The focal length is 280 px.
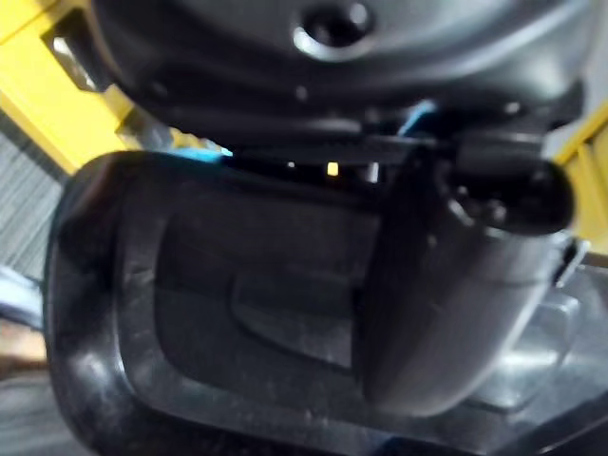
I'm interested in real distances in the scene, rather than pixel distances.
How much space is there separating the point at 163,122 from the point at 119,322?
0.087m

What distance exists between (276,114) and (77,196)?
0.091 m

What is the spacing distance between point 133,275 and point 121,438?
0.219 ft

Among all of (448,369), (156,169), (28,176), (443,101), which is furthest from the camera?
(28,176)

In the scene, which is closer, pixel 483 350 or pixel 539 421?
pixel 483 350

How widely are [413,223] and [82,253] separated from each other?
0.373 feet

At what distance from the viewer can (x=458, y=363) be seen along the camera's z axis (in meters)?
0.071

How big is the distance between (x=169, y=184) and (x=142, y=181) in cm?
1.0

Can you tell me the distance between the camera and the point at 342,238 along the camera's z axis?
8.8cm

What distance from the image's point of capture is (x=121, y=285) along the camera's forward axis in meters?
0.106

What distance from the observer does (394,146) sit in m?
0.065

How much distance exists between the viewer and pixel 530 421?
4.42 inches

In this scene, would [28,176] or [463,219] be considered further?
[28,176]

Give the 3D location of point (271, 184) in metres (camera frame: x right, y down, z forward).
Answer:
(-0.015, -0.019, 0.092)

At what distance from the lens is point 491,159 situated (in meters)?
0.056

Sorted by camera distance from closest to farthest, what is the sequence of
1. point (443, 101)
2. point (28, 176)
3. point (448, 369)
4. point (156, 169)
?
1. point (443, 101)
2. point (448, 369)
3. point (156, 169)
4. point (28, 176)

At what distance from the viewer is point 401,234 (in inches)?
2.70

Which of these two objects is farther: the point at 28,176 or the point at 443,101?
the point at 28,176

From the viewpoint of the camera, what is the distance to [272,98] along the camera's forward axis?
0.052m

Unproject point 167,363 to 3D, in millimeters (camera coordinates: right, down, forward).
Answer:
(-58, 47, 111)

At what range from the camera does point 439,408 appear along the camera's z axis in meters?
0.083

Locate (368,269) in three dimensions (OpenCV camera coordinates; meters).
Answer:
(0.015, 0.008, 0.086)

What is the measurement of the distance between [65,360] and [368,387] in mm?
114
